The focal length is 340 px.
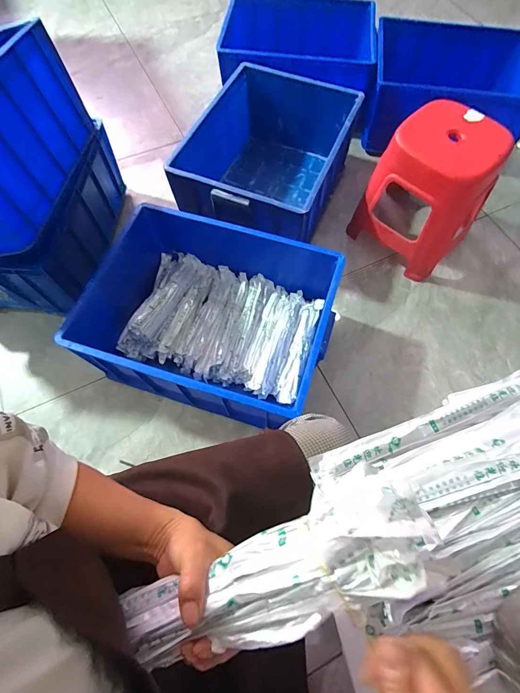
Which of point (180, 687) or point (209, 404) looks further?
point (209, 404)

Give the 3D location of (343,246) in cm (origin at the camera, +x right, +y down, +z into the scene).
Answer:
(26.4, -31.4, 107.7)

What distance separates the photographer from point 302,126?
1218mm

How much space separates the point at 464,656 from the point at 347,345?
70.2cm

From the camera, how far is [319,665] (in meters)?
0.673

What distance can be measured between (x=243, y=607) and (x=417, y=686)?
113 mm

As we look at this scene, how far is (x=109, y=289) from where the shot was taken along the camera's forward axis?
35.87 inches

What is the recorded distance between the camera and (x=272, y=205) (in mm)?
883

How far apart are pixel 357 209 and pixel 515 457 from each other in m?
0.925

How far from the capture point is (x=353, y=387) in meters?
0.896

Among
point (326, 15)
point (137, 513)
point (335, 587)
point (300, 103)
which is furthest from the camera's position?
point (326, 15)

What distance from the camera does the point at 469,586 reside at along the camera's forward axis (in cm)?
30.0

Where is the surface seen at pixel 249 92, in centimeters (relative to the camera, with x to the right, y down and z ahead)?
(-3.5, -84.1, 115.2)

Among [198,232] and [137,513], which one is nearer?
[137,513]

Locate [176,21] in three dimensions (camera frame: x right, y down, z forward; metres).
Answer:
(-0.390, -1.521, 1.648)

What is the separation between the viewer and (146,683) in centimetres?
18.7

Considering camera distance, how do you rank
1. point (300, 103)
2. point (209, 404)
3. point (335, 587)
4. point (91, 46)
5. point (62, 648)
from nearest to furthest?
point (62, 648) < point (335, 587) < point (209, 404) < point (300, 103) < point (91, 46)

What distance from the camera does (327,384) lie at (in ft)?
2.917

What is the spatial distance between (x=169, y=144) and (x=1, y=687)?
1.473 meters

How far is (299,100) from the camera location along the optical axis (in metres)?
1.171

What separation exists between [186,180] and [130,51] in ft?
3.481

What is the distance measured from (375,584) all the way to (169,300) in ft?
2.758

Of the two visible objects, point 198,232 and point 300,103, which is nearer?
point 198,232
